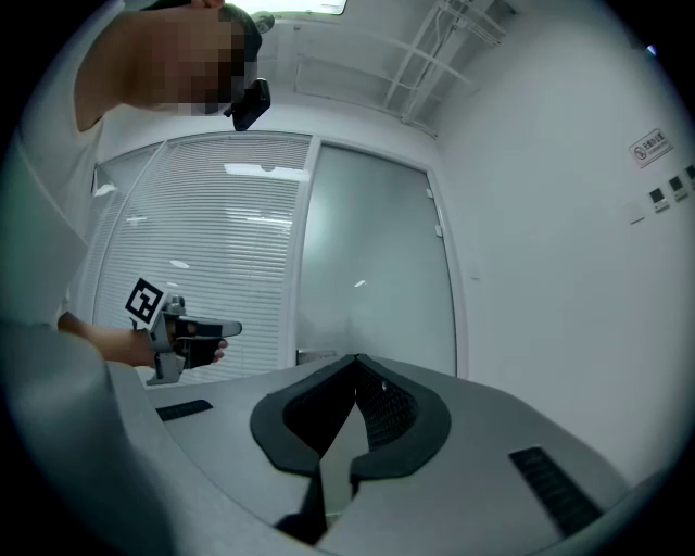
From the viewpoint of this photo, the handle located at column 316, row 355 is 623 mm away.
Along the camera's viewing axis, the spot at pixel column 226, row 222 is 641 mm out.
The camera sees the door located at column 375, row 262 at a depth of 841 mm.
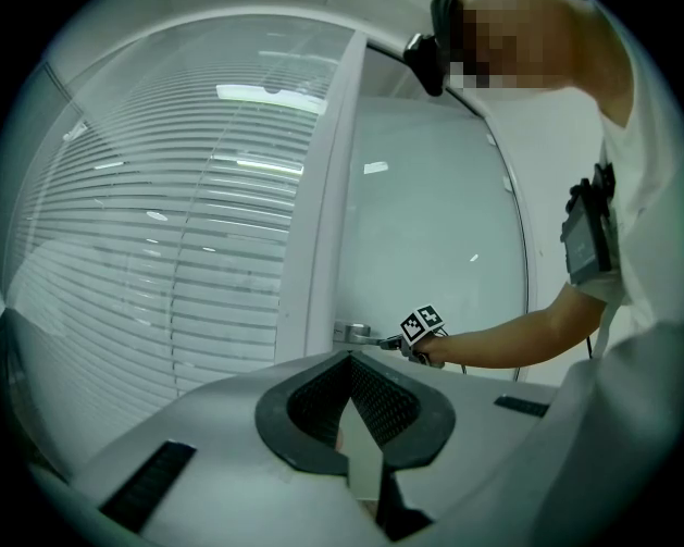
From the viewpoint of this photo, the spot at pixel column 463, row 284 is 509 mm away.
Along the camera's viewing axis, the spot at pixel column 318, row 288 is 217 mm out.
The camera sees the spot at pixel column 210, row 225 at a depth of 185 mm.
